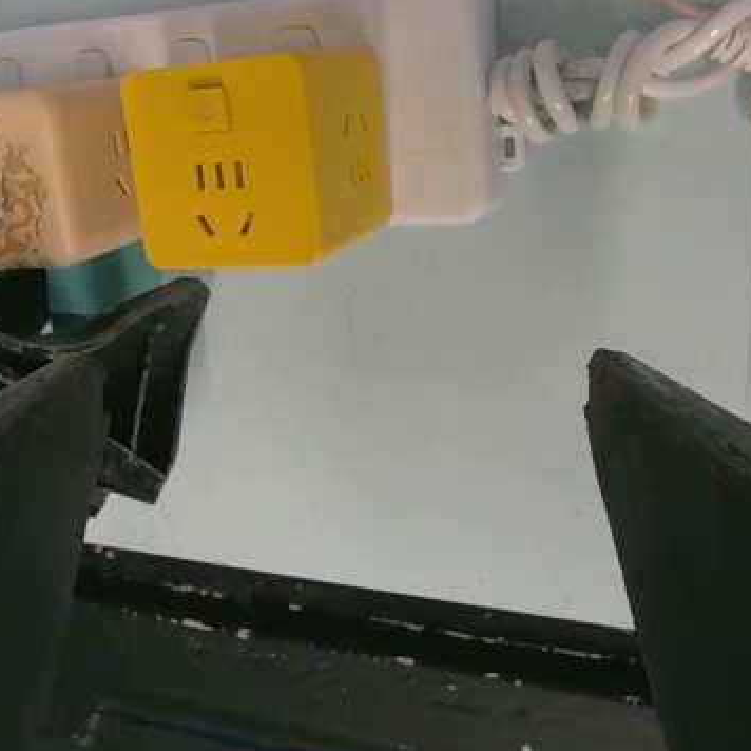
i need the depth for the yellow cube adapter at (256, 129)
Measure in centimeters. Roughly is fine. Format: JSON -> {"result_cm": 25}
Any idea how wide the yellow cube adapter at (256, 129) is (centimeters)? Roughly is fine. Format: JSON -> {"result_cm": 8}
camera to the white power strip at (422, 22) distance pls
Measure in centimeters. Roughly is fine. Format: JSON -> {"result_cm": 29}
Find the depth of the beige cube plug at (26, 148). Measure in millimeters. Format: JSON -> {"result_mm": 281}
